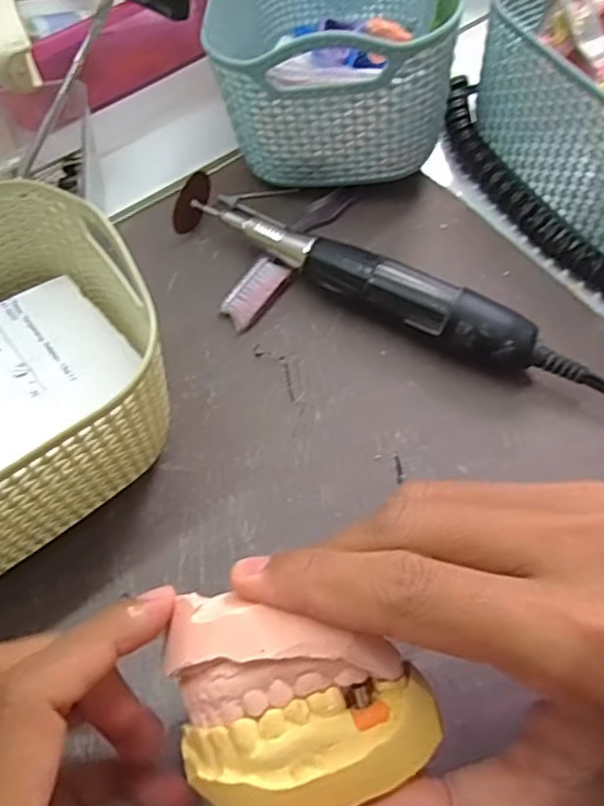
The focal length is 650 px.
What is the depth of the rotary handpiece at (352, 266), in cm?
30.8
